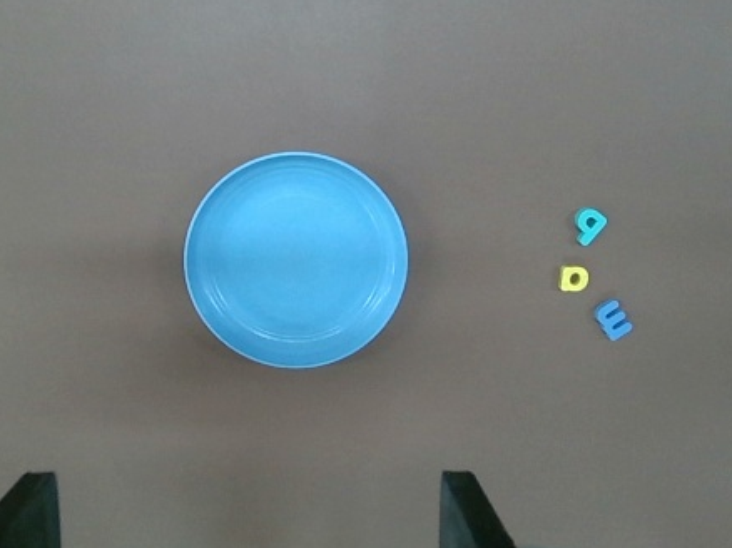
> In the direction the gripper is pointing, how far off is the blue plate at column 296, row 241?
43.0 centimeters.
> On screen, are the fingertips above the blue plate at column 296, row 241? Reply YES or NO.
NO.
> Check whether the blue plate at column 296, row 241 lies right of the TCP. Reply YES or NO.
YES.
